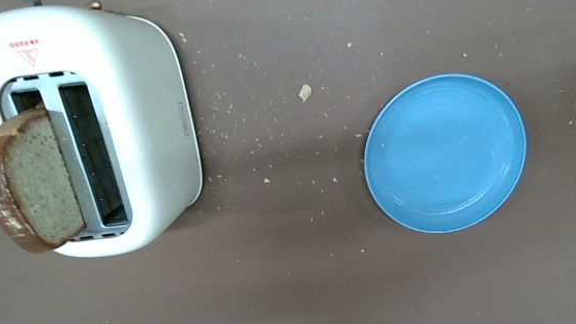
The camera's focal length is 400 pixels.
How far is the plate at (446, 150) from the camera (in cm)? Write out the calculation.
Real size ≈ 19.6 cm
Opposite edges: (365, 153), (524, 153)
Size in the image = 524 - 365 = 159 px
Distance from the camera = focal length * real size / size in the image = 400 * 19.6 / 159 = 49.3 cm
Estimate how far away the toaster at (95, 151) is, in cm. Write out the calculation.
Real size ≈ 21.4 cm
Opposite edges: (61, 7), (119, 253)
Size in the image = sqrt((119 - 61)^2 + (253 - 7)^2) = 253 px
Distance from the camera = focal length * real size / size in the image = 400 * 21.4 / 253 = 33.8 cm
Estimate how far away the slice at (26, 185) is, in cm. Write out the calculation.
Real size ≈ 10.4 cm
Opposite edges: (5, 122), (48, 249)
Size in the image = sqrt((48 - 5)^2 + (249 - 122)^2) = 134 px
Distance from the camera = focal length * real size / size in the image = 400 * 10.4 / 134 = 31.0 cm
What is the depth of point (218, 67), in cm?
47.6
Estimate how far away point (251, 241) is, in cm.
55.5
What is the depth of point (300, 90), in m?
0.485
